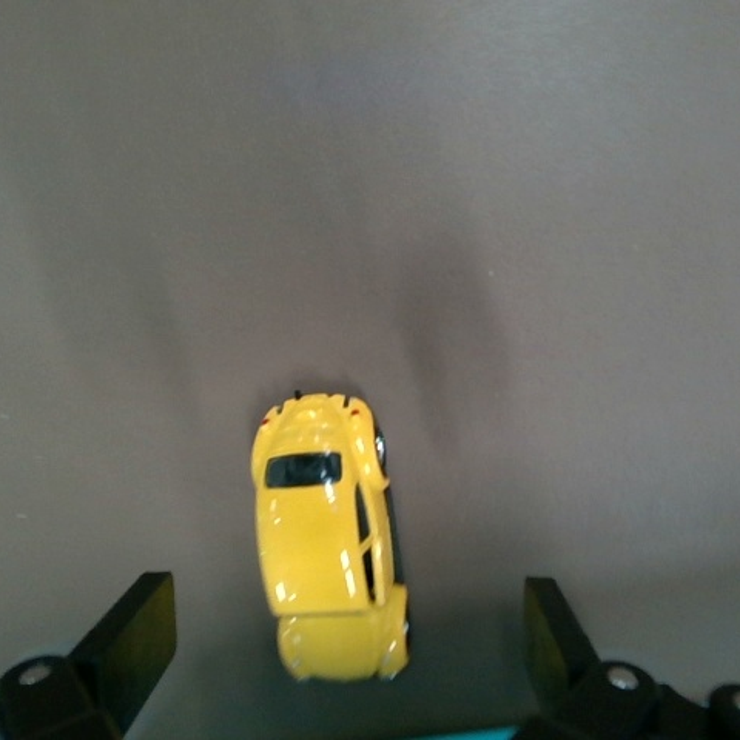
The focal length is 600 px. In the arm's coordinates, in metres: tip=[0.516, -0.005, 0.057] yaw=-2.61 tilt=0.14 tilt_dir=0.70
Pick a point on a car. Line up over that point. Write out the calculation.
Car: pixel (330, 569)
Going straight down, the gripper lands at: (373, 541)
Error right in the image ≈ -0.013 m
Error up in the image ≈ -0.007 m
Image right, in the arm's axes = (cos(yaw), sin(yaw)) = (cos(-2.61), sin(-2.61)) = (-0.862, -0.507)
Image up, in the arm's axes = (-sin(yaw), cos(yaw)) = (0.507, -0.862)
Move = error right × image right + error up × image up = -0.013 × (-0.862, -0.507) + (-0.007) × (0.507, -0.862) = (0.008, 0.013) m
Target = tip + move = (0.516, -0.005) + (0.008, 0.013) = (0.524, 0.008) m
Distance to move = √(0.008² + 0.013²) = 0.015 m
Lined up to begin with (within 0.02 m)? 0.015 < 0.02, so yes
